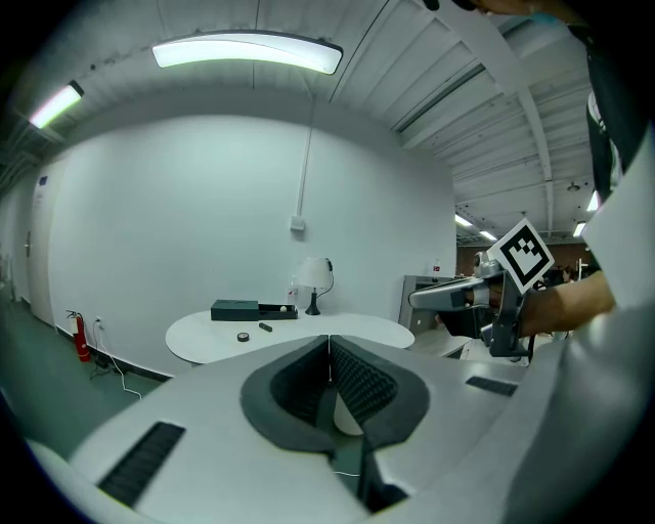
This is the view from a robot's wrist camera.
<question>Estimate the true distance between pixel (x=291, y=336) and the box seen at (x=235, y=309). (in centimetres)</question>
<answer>31.9 cm</answer>
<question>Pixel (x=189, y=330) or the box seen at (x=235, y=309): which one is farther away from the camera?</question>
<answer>the box seen at (x=235, y=309)</answer>
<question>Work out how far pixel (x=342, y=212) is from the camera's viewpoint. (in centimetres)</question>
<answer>112.6 cm</answer>
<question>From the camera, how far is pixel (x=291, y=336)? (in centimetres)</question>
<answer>64.0 cm</answer>
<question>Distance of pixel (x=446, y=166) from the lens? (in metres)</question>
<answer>1.614 m</answer>
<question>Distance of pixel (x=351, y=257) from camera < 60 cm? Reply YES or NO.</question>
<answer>NO</answer>
